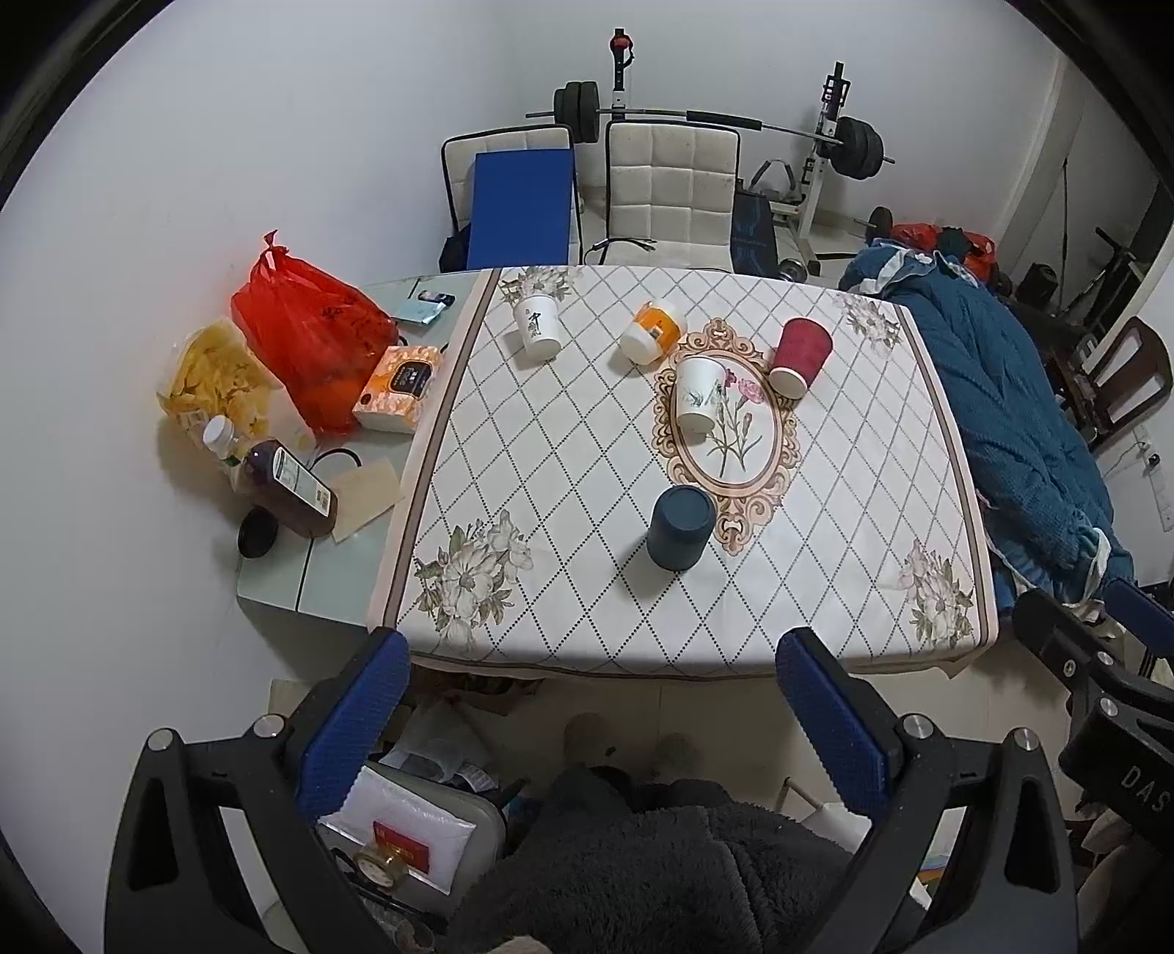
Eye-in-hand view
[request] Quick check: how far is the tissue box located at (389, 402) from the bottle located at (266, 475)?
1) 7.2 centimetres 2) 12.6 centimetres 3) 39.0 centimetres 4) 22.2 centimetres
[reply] 4)
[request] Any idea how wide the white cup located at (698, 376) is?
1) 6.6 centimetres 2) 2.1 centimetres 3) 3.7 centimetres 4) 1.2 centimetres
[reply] 1)
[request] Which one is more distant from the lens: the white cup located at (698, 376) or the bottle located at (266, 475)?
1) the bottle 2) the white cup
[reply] 2)
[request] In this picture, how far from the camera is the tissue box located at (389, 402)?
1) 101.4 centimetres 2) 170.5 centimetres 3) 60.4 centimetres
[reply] 3)
